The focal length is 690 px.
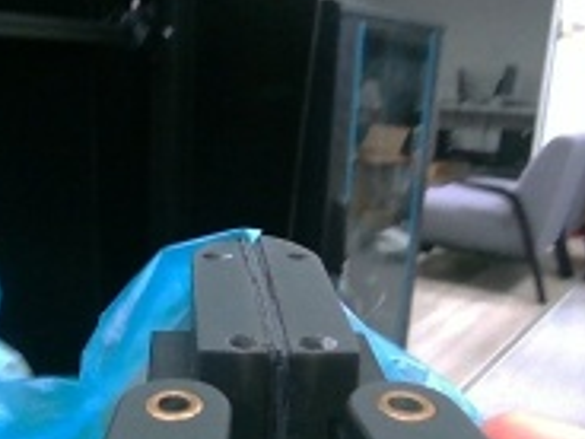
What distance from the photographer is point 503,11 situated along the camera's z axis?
4973 mm

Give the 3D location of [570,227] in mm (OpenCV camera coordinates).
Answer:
(1397, 48, 3763)

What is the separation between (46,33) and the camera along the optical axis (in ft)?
4.240

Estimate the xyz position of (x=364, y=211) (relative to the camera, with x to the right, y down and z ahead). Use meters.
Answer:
(0.178, -0.018, 1.847)

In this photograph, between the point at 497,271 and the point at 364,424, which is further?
the point at 497,271

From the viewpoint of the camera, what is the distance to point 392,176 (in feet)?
6.427

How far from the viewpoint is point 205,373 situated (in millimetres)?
79

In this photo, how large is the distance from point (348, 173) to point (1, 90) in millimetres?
797

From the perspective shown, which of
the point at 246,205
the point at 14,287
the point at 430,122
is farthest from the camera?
the point at 430,122

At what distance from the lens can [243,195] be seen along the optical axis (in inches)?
62.36

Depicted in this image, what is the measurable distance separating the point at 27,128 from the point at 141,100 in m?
0.310

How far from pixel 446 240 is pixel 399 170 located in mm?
1553

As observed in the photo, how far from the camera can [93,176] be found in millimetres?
1534

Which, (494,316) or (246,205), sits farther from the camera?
(494,316)

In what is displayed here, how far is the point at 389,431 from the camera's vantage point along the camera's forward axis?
6.8cm

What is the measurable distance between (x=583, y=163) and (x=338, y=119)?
232.2cm

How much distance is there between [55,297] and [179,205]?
0.360m

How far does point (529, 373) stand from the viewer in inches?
98.59

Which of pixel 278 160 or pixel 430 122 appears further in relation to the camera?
pixel 430 122

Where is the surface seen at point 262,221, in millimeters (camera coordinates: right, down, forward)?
(-74, 5, 1579)

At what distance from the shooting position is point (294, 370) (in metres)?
0.080

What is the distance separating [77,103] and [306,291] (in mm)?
1472

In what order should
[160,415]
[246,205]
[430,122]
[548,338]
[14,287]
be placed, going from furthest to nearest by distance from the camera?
1. [548,338]
2. [430,122]
3. [246,205]
4. [14,287]
5. [160,415]
